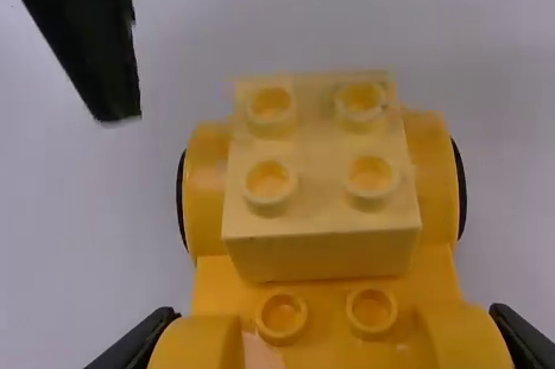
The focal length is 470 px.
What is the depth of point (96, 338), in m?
0.102
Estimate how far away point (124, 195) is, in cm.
12.6
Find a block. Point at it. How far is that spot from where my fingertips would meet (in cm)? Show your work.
Where the fingertips would meet: at (335, 333), depth ≈ 9.5 cm
Block: at (321, 205), depth ≈ 8.0 cm
Forward = object depth − fingertip depth = 8.0 − 9.5 = -1.5 cm
Right of the fingertips ≈ -0.2 cm
Down from the fingertips ≈ -2.8 cm
Total distance = √(forward² + right² + down²) = √((-1.5)² + (-0.2)² + (-2.8)²) = 3.2 cm
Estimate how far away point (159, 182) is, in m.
0.129
